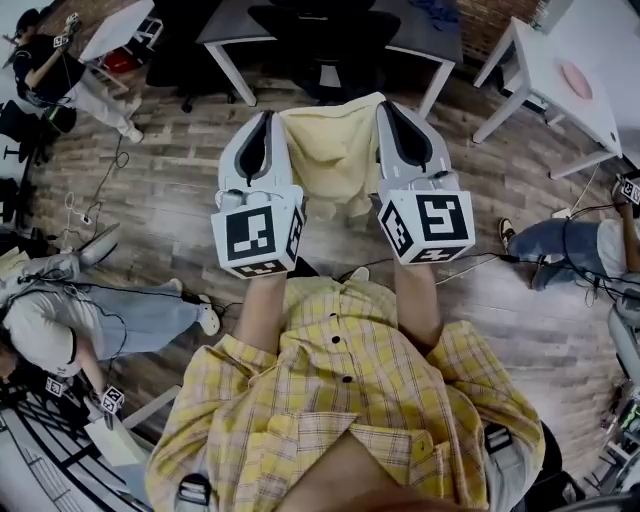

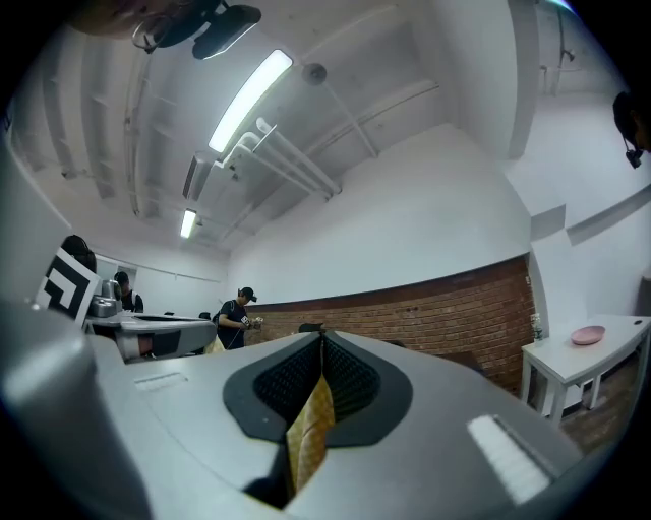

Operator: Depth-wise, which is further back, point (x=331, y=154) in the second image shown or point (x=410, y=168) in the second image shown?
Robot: point (x=331, y=154) in the second image shown
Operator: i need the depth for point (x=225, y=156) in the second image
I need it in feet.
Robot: 5.0
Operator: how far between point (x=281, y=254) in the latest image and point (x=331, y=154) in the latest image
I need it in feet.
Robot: 5.6
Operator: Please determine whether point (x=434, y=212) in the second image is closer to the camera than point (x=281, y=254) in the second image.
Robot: yes
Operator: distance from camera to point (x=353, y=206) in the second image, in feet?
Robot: 6.0
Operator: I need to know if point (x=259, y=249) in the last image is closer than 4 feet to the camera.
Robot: no
